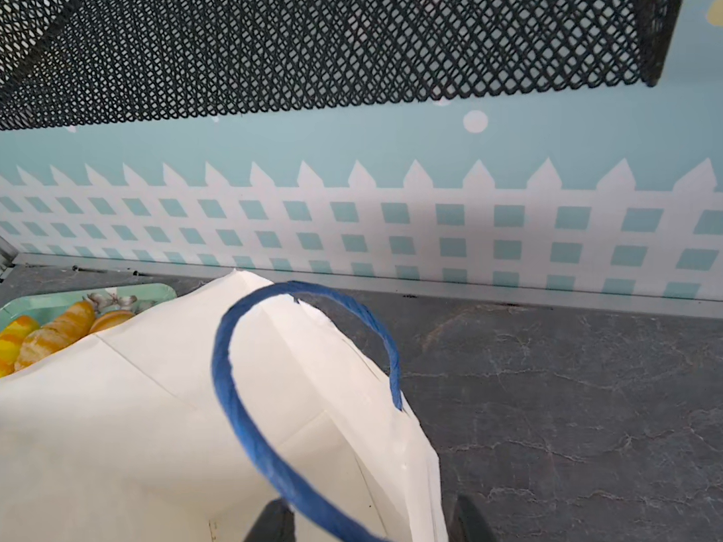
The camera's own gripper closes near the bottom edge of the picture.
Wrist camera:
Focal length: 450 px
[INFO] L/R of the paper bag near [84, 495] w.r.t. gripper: Left
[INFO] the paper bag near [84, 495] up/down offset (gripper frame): Down: 15.7 cm
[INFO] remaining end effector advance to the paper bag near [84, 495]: 13.4 cm
